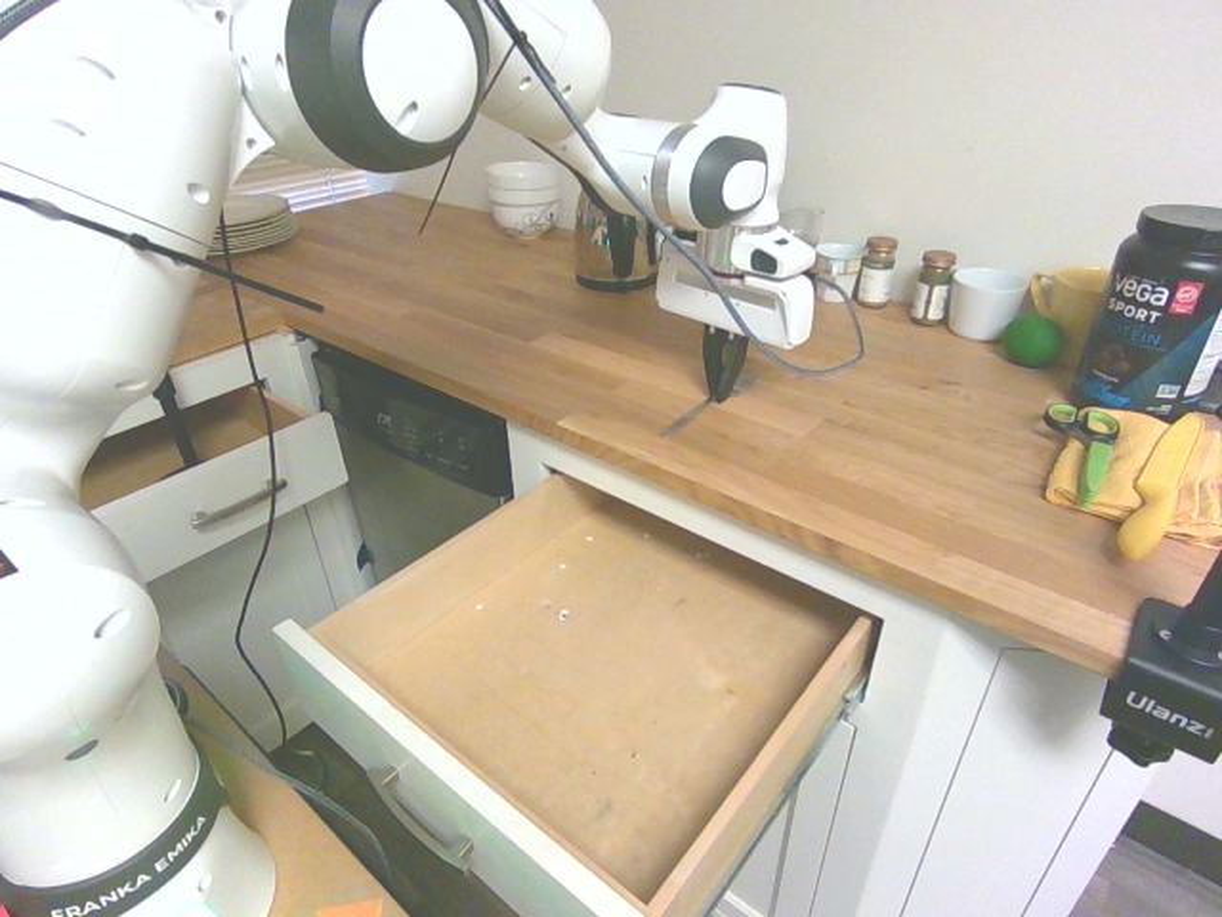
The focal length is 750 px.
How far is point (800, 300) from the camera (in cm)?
78.3
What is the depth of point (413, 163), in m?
0.389
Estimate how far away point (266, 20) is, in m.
0.363
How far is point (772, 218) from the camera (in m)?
0.784
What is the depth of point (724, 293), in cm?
84.2
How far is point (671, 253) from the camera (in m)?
0.873
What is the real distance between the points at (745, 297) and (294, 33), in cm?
55.9
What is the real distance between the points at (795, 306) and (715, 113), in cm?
20.5
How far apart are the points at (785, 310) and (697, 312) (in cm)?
12.3
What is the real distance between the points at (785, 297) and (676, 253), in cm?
15.6
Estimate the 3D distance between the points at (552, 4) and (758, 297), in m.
0.409
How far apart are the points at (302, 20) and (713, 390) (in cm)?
63.8
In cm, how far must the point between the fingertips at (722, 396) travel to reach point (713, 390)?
1.6
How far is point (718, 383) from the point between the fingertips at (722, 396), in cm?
2.0
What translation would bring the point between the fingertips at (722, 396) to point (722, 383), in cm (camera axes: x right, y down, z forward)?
-0.3, -1.4, -2.3
